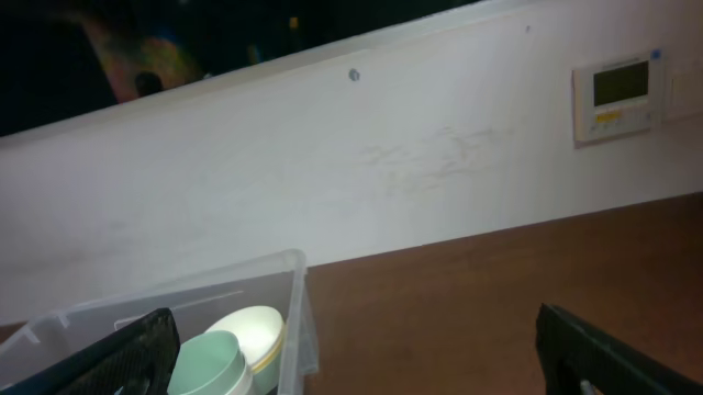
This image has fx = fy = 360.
- to get to the mint cup at pixel (218, 377), which way does the gripper go and how far on each axis
No need to be exact.
- Left: 4 inches / down: 8 inches / forward: 5 inches
